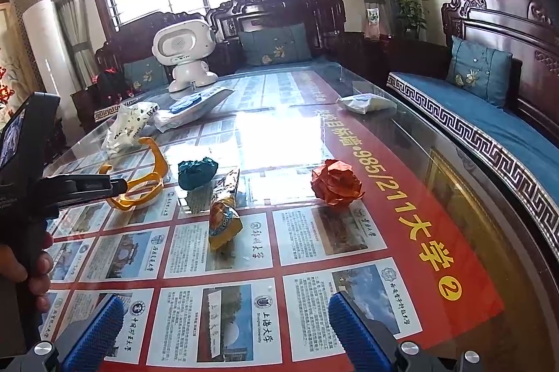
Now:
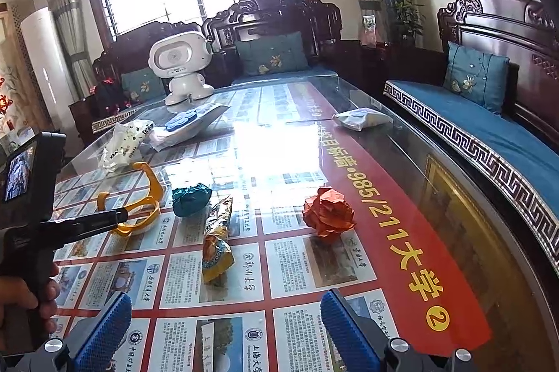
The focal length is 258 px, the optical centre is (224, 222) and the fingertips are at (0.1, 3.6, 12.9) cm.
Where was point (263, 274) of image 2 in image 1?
[271, 242]
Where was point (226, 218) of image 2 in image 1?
[233, 187]
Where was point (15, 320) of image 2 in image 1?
[2, 295]
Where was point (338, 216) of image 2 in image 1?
[346, 186]
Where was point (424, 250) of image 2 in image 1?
[432, 223]
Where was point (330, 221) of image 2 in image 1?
[338, 190]
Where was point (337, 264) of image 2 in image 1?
[346, 233]
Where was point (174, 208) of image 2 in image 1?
[179, 181]
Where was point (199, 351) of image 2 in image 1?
[206, 320]
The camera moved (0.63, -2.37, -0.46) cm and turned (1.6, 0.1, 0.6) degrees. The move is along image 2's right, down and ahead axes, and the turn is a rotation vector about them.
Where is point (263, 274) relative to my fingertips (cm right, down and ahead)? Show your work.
Same point in image 1: (271, 242)
Lens distortion: small
With the camera's turn undone = (271, 242) rotated by (-1.6, -0.1, -0.6) degrees = (271, 249)
Disparity in y = 249 - 274 = -25 px
Pixels from centre = 249 - 222 = 27 px
Depth = (focal length * move down - pixels from centre * move ahead) / disparity = (258 * (-2.37) - 27 * (-0.46)) / (-25) = (-611.46 - (-12.42)) / (-25) = -599.04 / (-25) = 24.0 cm
Right of the camera = (x - centre x) * depth / focal length = (263 - 224) * 24.0 / 258 = 3.6 cm
Down from the camera = (y - centre y) * depth / focal length = (274 - 222) * 24.0 / 258 = 4.8 cm
Offset = (right, down, depth) - fingertips = (3.6, 4.8, 24.0) - (0.1, 3.6, 12.9) = (3.5, 1.2, 11.1) cm
Between the fingers? no
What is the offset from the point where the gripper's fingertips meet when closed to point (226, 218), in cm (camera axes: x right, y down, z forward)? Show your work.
Same point in image 1: (233, 187)
Lens distortion: small
With the camera's turn undone = (233, 187) rotated by (-1.6, -0.1, -0.6) degrees = (232, 194)
Disparity in y = 194 - 218 = -24 px
Pixels from centre = 194 - 222 = -28 px
Depth = (focal length * move down - pixels from centre * move ahead) / disparity = (258 * (-2.37) - (-28) * (-0.46)) / (-24) = (-611.46 - 12.88) / (-24) = -624.34 / (-24) = 26.0 cm
Right of the camera = (x - centre x) * depth / focal length = (226 - 224) * 26.0 / 258 = 0.2 cm
Down from the camera = (y - centre y) * depth / focal length = (218 - 222) * 26.0 / 258 = -0.4 cm
Offset = (right, down, depth) - fingertips = (0.2, -0.4, 26.0) - (0.1, 3.6, 12.9) = (0.1, -4.0, 13.1) cm
Between the fingers? no
